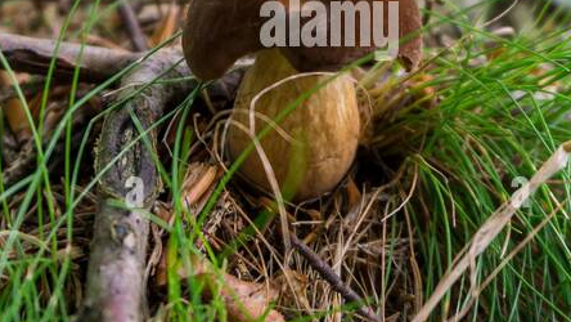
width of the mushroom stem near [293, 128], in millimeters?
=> Around 37 mm, I'd say.
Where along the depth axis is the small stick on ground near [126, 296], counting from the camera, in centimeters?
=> It's about 23.2 cm away.
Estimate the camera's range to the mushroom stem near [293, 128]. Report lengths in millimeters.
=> Close to 271 mm.
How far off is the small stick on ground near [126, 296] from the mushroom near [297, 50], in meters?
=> Just about 0.074 m.
